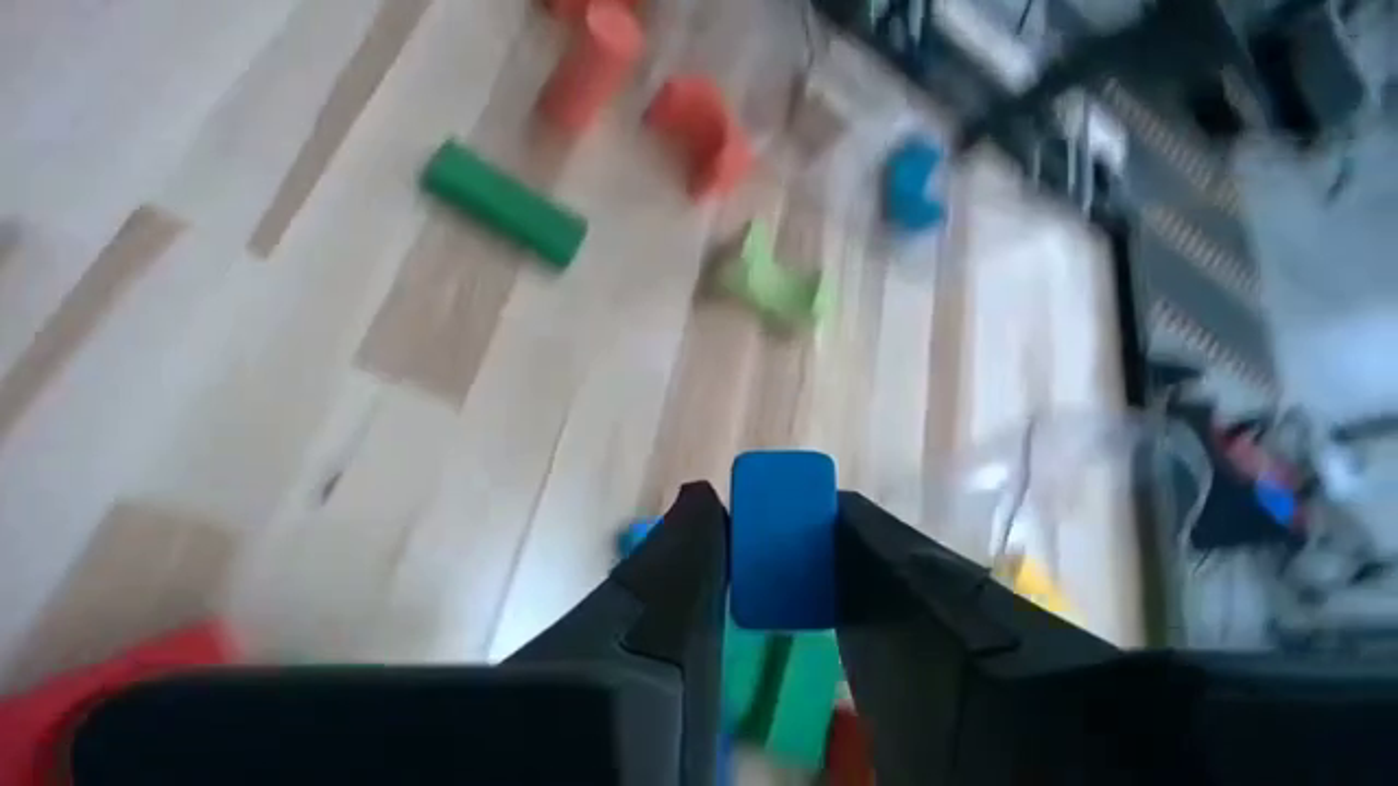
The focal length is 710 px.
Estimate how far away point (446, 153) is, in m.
0.313
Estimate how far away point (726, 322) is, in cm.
38.8
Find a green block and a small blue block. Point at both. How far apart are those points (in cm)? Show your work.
Green block: at (464, 182), depth ≈ 31.3 cm
Small blue block: at (783, 514), depth ≈ 9.8 cm
Gap across the image ≈ 16.4 cm
Depth gap = 31.3 − 9.8 = 21.5 cm
Straight-line distance = √(gap across the image² + depth gap²) = √(16.4² + 21.5²) = 27.0 cm
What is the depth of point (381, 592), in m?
0.257
